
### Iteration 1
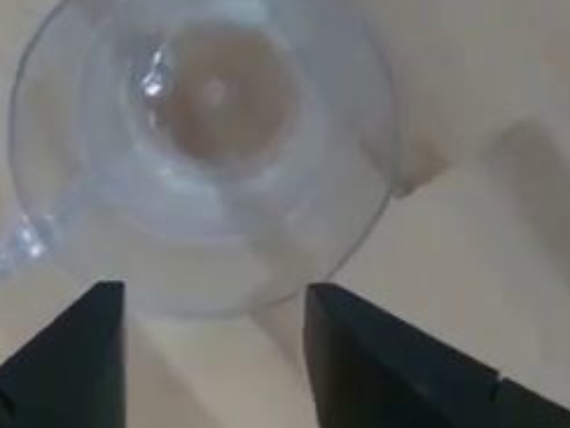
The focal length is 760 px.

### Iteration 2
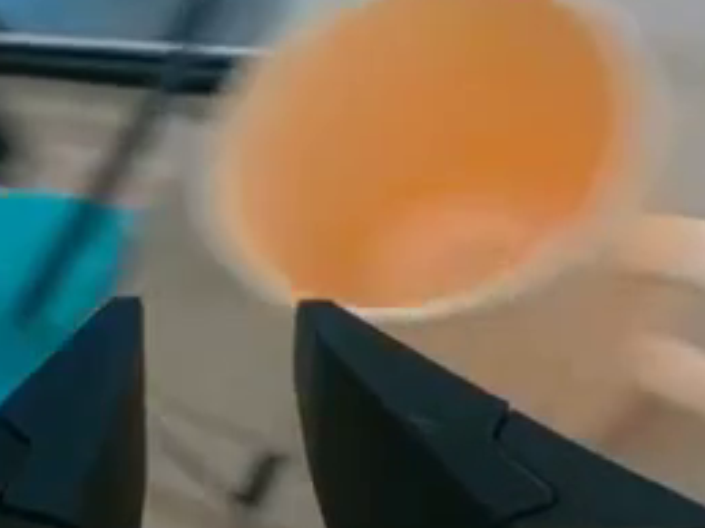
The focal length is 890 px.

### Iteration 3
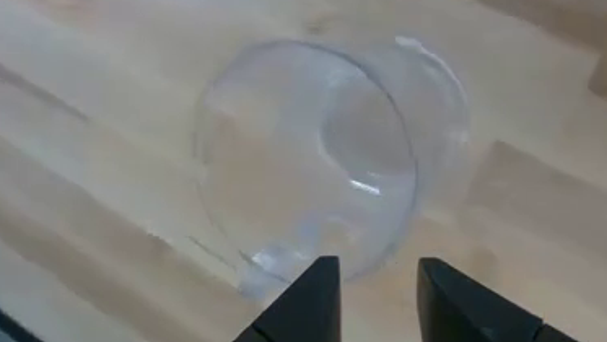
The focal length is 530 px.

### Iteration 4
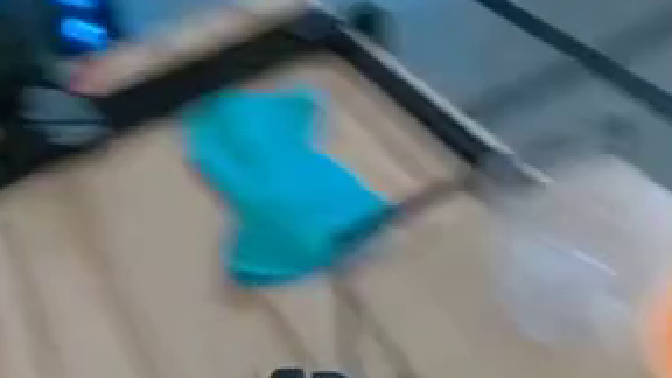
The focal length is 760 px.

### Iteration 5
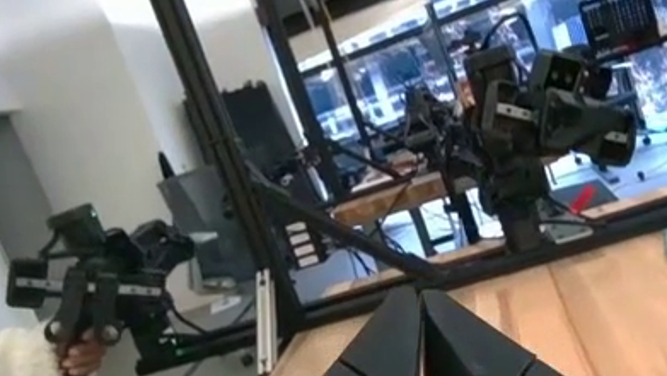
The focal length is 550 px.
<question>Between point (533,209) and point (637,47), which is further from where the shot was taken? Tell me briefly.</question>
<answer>Point (637,47) is the farther one.</answer>
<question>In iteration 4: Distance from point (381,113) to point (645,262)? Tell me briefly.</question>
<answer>Around 409 mm, point to point.</answer>
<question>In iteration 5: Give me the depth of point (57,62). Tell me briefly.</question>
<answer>The camera is 4205 mm from point (57,62).</answer>
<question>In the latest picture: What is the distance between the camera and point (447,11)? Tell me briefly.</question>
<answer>Maybe 4044 mm.</answer>
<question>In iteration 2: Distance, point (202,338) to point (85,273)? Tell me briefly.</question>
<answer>The distance is about 244 mm.</answer>
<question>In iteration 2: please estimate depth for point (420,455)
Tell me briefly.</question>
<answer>Roughly 77 mm.</answer>
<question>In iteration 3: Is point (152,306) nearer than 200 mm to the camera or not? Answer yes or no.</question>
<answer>No.</answer>
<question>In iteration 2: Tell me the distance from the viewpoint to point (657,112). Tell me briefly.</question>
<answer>Looks like 274 mm.</answer>
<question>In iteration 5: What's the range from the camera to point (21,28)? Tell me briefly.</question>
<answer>Approximately 4226 mm.</answer>
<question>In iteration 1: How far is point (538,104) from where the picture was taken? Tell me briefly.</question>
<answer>Around 225 mm.</answer>
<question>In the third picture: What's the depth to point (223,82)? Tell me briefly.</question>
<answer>Point (223,82) sits about 258 mm away.</answer>
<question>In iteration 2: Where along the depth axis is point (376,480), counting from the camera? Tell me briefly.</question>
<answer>The depth is 87 mm.</answer>
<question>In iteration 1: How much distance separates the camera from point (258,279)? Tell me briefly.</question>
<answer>It's about 234 mm away.</answer>
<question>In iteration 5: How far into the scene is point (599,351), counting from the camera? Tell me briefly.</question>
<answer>Point (599,351) sits about 475 mm away.</answer>
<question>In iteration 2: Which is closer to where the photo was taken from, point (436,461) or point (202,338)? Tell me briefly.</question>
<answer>Point (436,461) is nearer the lens.</answer>
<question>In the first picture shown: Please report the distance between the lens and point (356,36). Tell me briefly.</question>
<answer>Maybe 218 mm.</answer>
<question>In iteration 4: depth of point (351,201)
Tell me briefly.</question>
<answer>Roughly 699 mm from the viewpoint.</answer>
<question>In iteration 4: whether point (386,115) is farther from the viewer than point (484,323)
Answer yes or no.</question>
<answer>Yes.</answer>
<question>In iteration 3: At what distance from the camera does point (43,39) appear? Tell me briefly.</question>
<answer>About 310 mm.</answer>
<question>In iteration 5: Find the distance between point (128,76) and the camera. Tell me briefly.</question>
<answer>Roughly 4123 mm from the viewpoint.</answer>
